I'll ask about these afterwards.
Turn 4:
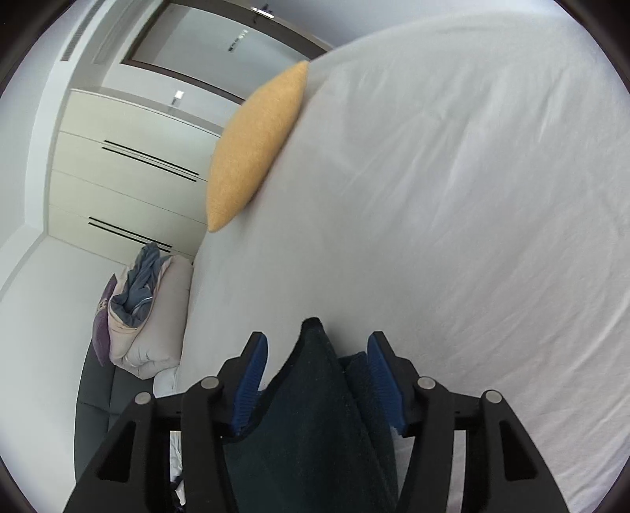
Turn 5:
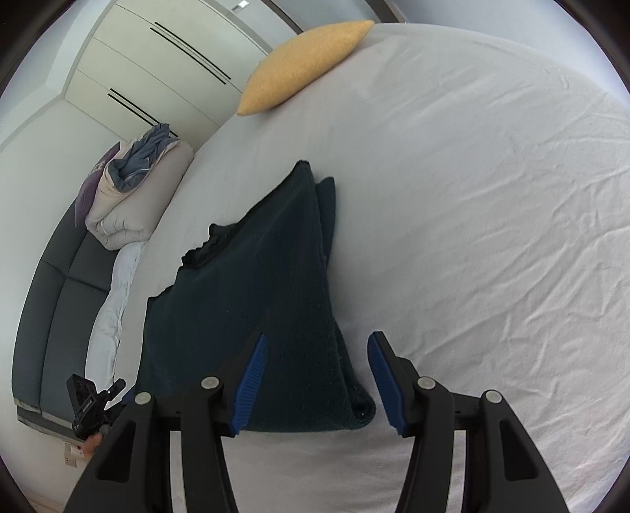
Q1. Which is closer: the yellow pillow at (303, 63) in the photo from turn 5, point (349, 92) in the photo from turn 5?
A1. point (349, 92) in the photo from turn 5

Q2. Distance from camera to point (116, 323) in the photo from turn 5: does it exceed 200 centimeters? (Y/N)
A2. N

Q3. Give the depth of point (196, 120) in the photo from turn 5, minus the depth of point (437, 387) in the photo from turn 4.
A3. 198.2 centimeters

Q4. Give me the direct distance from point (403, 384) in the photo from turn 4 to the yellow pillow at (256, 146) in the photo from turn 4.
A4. approximately 55.8 centimeters

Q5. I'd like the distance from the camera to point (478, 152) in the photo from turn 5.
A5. approximately 15.5 centimeters

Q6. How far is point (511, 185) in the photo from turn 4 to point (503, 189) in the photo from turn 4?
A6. approximately 0.7 centimeters

